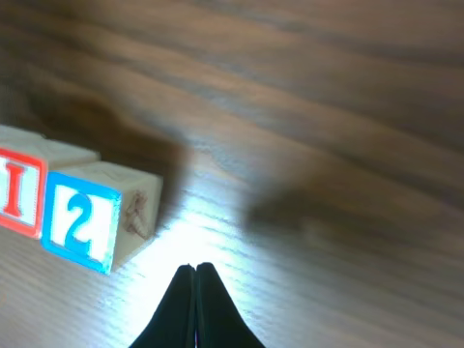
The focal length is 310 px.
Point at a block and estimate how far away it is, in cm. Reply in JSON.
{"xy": [102, 194], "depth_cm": 9.8}
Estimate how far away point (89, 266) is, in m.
0.103
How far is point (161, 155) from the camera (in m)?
0.123
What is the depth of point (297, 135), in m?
0.105
